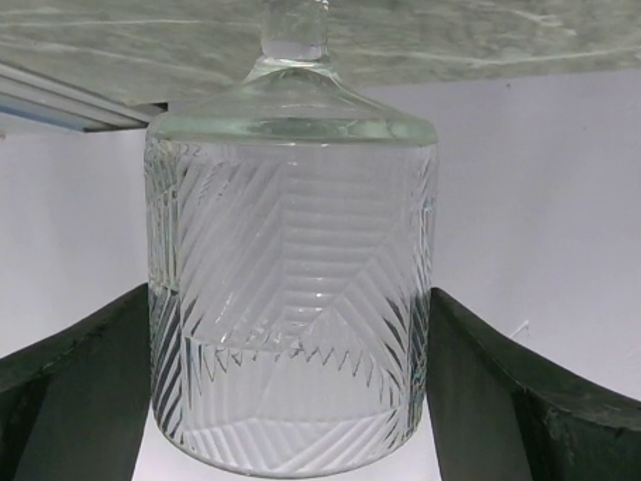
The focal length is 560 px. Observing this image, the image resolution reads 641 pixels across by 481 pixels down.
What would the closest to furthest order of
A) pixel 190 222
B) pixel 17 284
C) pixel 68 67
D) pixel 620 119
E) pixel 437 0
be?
pixel 190 222, pixel 437 0, pixel 68 67, pixel 620 119, pixel 17 284

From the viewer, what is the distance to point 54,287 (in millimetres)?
430

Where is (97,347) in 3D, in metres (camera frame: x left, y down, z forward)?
(0.039, 0.019, 0.096)

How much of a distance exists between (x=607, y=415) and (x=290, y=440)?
64mm

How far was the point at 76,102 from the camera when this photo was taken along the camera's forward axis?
330 millimetres

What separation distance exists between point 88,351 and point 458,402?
63 millimetres

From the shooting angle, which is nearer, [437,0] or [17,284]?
[437,0]

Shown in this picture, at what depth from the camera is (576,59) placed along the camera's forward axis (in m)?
0.254

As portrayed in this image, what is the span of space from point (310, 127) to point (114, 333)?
0.174 feet

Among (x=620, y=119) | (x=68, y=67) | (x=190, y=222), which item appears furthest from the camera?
(x=620, y=119)

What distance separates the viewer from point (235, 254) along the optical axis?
100mm

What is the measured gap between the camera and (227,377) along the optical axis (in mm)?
105

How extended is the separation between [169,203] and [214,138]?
0.66 inches

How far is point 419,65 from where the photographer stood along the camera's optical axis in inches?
10.42

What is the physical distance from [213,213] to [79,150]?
1.193ft

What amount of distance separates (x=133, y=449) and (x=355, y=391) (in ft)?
0.156

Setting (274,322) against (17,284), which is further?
(17,284)

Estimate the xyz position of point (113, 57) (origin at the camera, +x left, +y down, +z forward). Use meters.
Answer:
(0.095, -0.084, 0.249)

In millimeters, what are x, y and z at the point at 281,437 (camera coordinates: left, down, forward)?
(8, 38, 108)

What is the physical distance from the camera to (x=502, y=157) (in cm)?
32.8

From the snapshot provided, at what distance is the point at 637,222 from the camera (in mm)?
310

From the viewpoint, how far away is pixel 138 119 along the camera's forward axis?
0.381 meters
